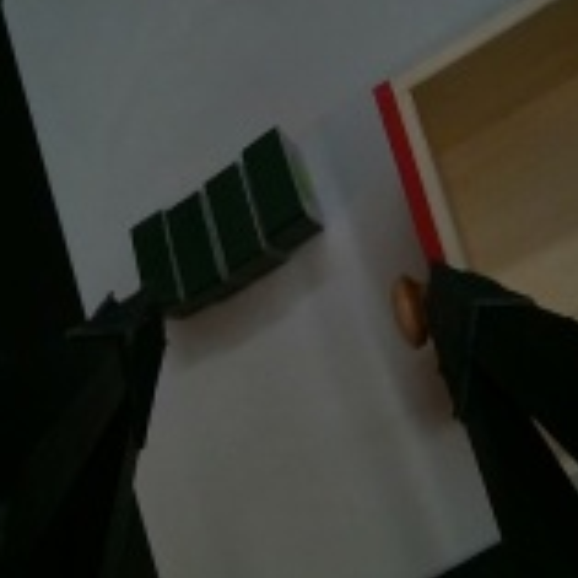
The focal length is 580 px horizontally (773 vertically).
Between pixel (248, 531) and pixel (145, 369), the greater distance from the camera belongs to pixel (248, 531).
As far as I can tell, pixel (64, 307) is 14 in from the camera.
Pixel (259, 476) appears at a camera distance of 12 in.
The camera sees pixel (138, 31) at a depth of 14 in.
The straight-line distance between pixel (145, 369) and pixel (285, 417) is 7 in.
